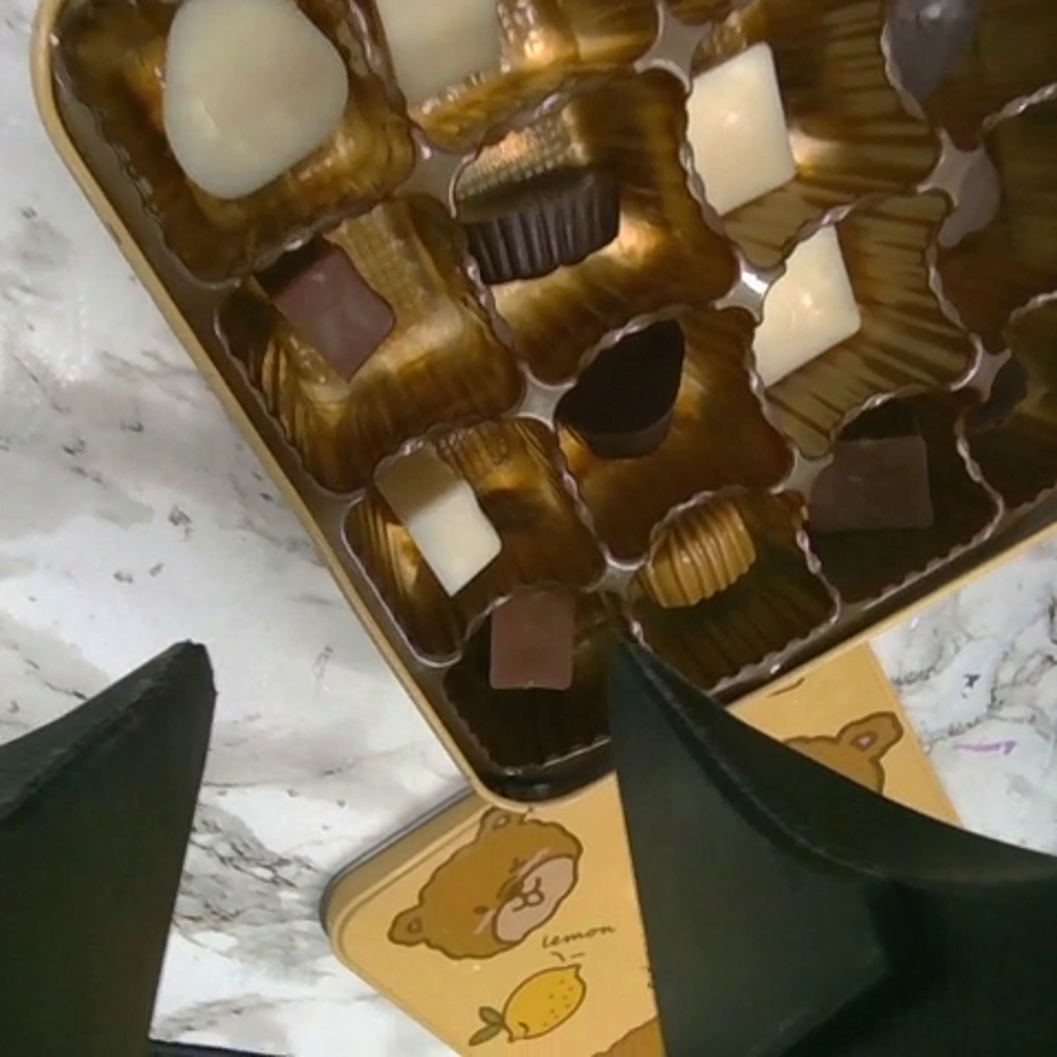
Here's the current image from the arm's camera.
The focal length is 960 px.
> After a vertical flip (top swapped with bottom), which half of the image would the part of the gold tray at (1038, 280) be in, right or left?
right
> To drag the gold tray at (1038, 280) toward the centre of the photo, which way should it be pulled, right or left?
left
